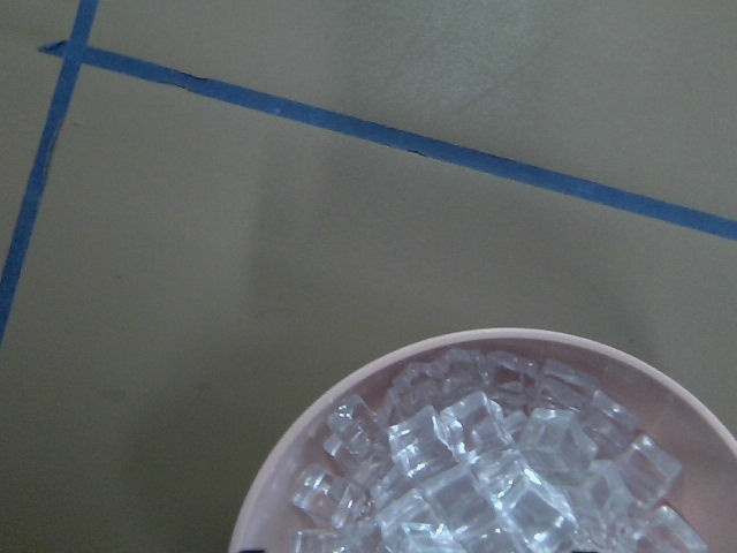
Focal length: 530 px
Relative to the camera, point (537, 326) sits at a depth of 284 millimetres.
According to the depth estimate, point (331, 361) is 285 millimetres from the camera.
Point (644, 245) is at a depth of 284 millimetres.
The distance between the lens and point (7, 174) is 286 millimetres.
